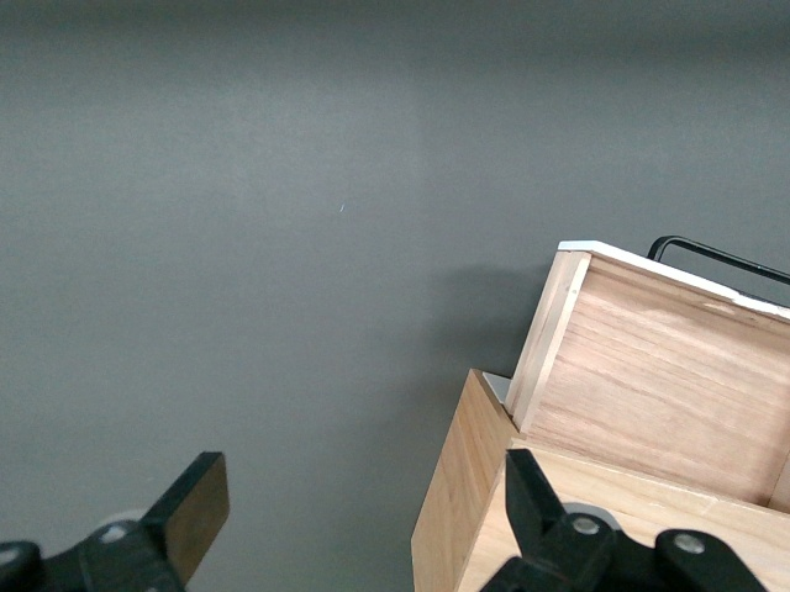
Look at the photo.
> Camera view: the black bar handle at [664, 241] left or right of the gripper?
Right, judging by the image.
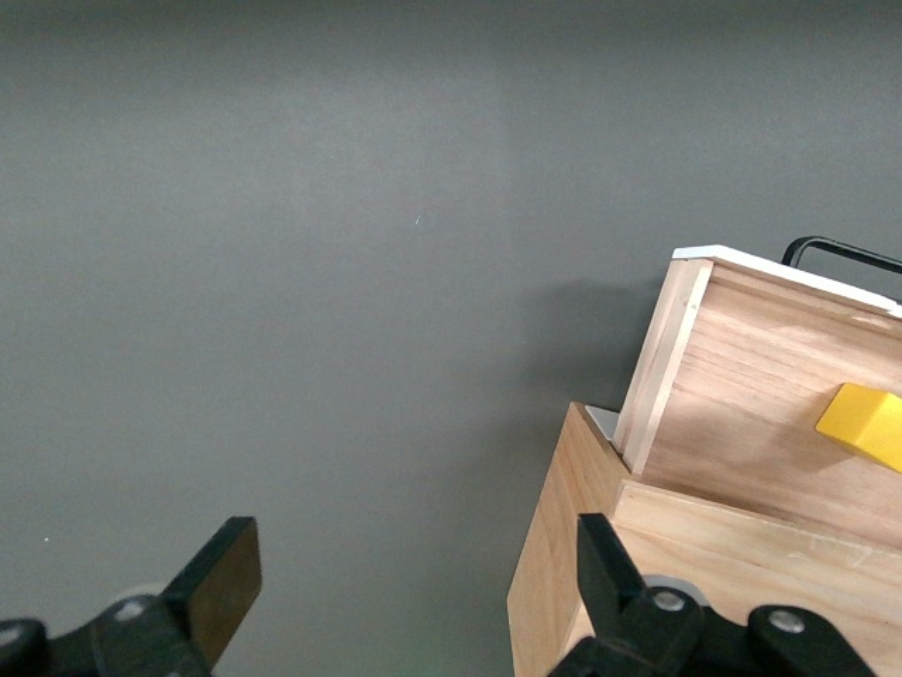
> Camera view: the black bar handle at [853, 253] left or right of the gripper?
Right, judging by the image.
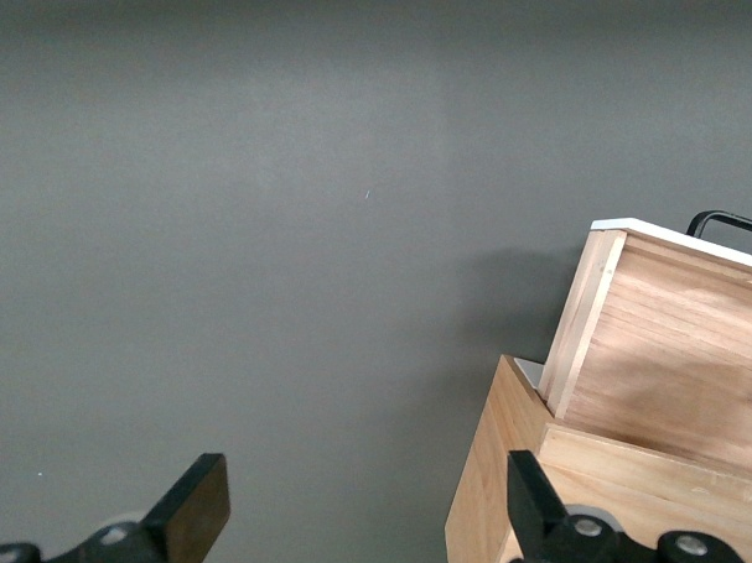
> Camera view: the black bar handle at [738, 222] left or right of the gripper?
Right, judging by the image.
